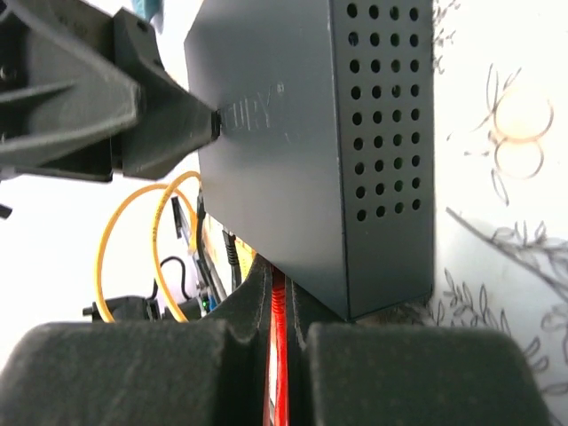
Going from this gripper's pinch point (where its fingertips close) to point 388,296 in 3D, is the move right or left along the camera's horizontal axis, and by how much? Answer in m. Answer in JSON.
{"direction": "right", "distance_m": 0.026}

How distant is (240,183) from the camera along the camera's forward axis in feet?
0.44

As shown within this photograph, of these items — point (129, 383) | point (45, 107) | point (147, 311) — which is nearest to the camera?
point (129, 383)

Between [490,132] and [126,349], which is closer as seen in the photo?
[126,349]

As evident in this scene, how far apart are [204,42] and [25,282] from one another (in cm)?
68.9

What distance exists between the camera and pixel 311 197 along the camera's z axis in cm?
8.4

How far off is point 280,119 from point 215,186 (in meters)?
0.09

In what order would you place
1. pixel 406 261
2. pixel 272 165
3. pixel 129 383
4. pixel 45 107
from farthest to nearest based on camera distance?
pixel 45 107, pixel 272 165, pixel 406 261, pixel 129 383

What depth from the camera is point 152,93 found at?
17.3 centimetres

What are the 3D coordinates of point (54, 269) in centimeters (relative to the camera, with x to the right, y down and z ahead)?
(-43.5, 9.9, 65.4)

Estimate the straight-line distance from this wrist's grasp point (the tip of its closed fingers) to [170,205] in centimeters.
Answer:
61.8

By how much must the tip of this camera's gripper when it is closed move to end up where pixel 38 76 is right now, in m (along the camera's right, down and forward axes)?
(-0.107, -0.081, 0.003)

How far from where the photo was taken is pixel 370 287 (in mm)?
80

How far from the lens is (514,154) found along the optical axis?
63 millimetres

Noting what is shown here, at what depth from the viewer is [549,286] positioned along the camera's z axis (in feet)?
0.20

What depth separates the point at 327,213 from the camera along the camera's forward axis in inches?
3.08

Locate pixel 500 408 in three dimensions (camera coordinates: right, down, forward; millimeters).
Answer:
(18, 16, 29)

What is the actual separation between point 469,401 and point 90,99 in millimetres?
150

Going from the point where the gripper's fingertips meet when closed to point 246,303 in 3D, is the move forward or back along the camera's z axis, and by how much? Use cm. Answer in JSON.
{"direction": "back", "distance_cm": 5.9}

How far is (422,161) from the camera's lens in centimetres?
7.8

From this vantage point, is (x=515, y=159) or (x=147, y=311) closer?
(x=515, y=159)

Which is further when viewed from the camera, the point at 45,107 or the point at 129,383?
the point at 45,107

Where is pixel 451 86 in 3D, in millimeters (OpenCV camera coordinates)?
(35, -27, 72)

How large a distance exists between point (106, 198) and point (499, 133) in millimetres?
689

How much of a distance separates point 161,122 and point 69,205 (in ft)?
1.84

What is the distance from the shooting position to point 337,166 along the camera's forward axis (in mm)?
72

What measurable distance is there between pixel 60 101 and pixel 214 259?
0.27 metres
